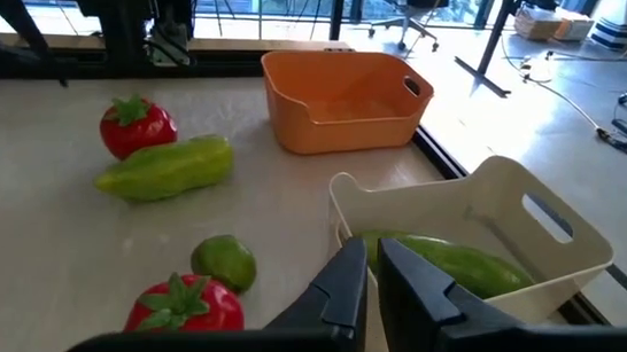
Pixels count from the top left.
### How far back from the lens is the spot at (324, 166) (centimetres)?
44.7 cm.

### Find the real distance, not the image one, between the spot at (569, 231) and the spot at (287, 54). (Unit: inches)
15.2 in.

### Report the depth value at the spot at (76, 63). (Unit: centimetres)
55.8 cm.

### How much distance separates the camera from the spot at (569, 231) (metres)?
0.297 m.

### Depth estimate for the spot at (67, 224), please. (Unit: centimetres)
34.3 cm.

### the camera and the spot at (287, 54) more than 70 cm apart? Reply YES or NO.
NO.

